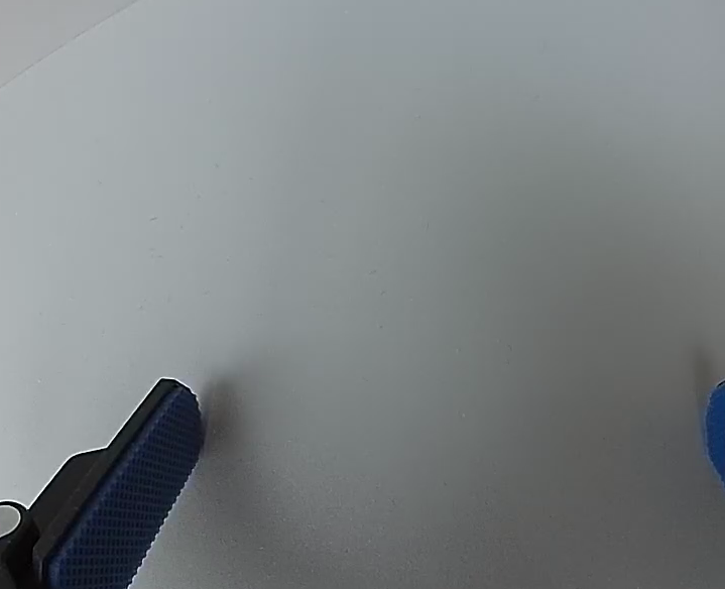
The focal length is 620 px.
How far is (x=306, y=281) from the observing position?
0.467ft

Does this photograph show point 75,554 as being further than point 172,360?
No

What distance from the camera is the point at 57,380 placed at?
0.458 feet

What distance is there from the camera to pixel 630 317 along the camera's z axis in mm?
125

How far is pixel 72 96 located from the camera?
0.621ft

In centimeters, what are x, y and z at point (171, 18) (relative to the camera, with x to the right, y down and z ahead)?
(-7.2, -9.7, 20.2)

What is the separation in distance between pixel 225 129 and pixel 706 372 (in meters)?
0.14

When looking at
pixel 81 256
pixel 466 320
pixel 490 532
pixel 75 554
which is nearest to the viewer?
pixel 75 554

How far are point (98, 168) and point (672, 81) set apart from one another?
16.9 centimetres

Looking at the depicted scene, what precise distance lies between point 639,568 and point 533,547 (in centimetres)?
2.1

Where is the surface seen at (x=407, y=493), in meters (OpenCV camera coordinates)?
(0.008, 0.039, 0.117)

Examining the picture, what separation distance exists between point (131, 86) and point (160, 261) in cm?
7.3

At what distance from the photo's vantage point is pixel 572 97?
0.514ft

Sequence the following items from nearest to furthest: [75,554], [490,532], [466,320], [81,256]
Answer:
[75,554] < [490,532] < [466,320] < [81,256]

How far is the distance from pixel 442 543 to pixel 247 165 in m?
0.10

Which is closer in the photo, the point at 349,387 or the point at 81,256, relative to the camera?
the point at 349,387

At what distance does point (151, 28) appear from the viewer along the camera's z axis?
0.658 ft

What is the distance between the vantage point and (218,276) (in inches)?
5.76

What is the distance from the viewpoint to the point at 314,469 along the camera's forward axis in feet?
0.40

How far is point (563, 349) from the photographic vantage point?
125mm

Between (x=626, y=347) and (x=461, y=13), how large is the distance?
119mm

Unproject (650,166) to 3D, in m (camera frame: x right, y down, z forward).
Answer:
(0.072, -0.031, 0.142)
